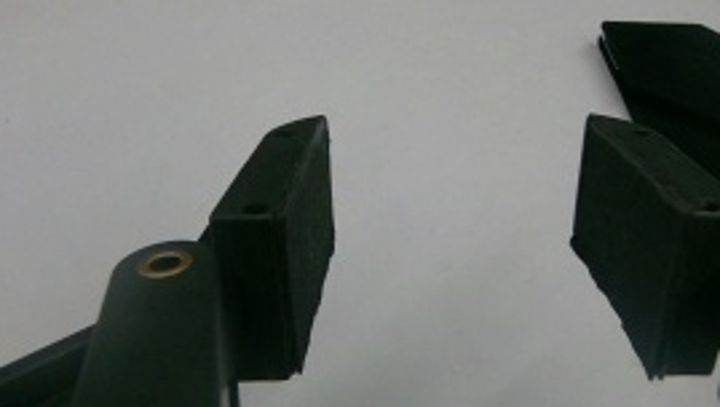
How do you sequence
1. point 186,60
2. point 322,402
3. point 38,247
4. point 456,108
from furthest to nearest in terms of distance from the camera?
point 186,60 > point 456,108 > point 38,247 > point 322,402

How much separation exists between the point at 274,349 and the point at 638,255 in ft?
0.180

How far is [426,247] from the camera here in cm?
18.5

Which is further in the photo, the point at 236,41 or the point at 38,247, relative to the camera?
the point at 236,41

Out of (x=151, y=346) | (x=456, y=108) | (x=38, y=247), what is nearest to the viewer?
(x=151, y=346)

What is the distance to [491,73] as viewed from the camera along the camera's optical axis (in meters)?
0.248

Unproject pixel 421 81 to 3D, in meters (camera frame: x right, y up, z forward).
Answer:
(0.027, 0.052, 0.245)

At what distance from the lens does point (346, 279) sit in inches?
6.99

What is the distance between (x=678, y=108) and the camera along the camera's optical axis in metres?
0.222

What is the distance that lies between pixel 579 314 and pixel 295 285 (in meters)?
0.112

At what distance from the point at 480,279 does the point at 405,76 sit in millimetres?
108

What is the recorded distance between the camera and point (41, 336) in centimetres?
16.9

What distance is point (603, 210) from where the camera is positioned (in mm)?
95

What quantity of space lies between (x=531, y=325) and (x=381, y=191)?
0.227ft

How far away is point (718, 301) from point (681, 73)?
7.72 inches

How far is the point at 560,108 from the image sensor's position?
229 millimetres

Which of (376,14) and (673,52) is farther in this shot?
(376,14)

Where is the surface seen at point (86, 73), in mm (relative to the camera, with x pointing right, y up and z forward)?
(-114, 55, 256)

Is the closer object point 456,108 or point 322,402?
point 322,402

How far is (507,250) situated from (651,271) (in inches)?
4.05

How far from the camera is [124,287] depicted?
73 mm

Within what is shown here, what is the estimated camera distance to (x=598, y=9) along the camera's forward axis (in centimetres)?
28.1

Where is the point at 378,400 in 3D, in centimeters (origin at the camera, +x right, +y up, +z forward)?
(0.5, -5.1, 15.1)
